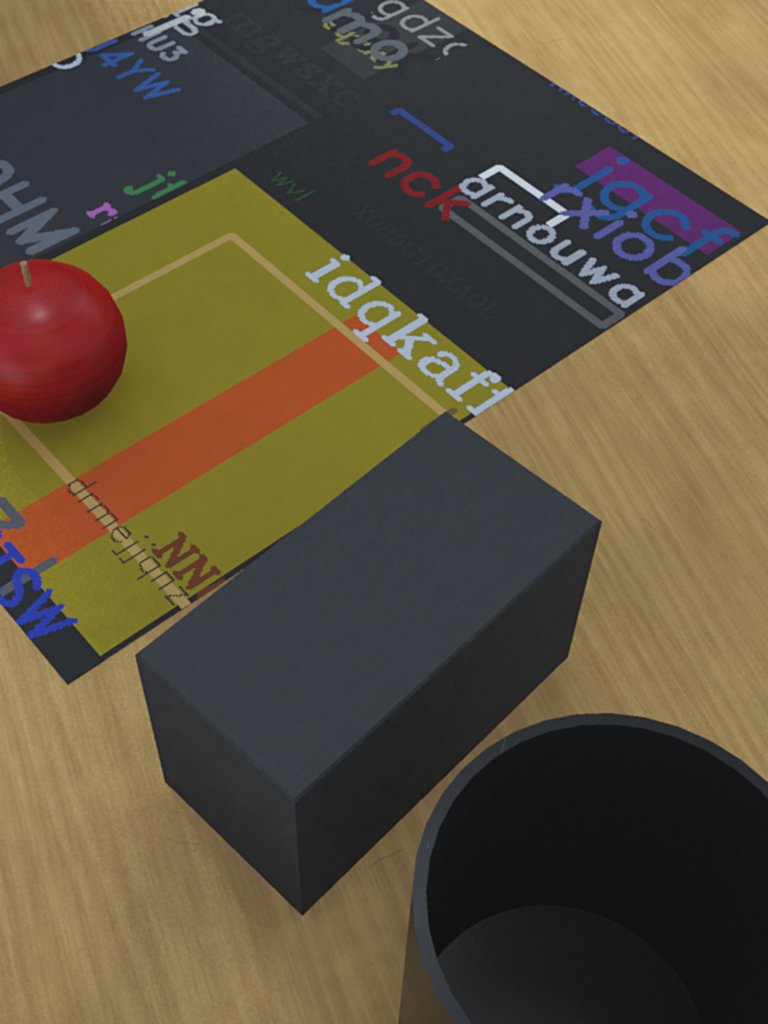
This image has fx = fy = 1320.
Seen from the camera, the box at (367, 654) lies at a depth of 36.1cm.
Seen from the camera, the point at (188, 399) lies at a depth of 52.3cm.
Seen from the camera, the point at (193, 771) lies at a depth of 38.7cm.
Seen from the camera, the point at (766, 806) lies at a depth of 29.9cm.
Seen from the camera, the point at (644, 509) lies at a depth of 49.5cm.
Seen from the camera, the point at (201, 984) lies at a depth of 38.2cm.
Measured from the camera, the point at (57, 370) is 47.5cm away.
